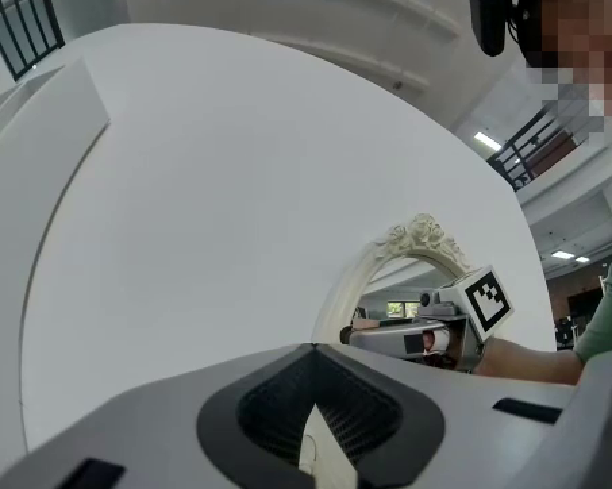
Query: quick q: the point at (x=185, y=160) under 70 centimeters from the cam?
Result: yes
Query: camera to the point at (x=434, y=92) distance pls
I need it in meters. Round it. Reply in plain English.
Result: The point at (x=434, y=92) is at a depth of 3.49 meters.
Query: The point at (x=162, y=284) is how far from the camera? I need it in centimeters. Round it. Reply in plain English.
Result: The distance from the camera to the point at (x=162, y=284) is 35 centimeters.
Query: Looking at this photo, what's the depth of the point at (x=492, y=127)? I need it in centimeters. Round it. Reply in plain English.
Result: The point at (x=492, y=127) appears at a camera distance of 369 centimeters.
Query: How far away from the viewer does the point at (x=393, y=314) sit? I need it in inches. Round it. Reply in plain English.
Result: In this image, the depth of the point at (x=393, y=314) is roughly 16 inches.
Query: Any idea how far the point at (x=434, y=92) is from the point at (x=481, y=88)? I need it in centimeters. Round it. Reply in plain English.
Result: The estimated distance from the point at (x=481, y=88) to the point at (x=434, y=92) is 116 centimeters.
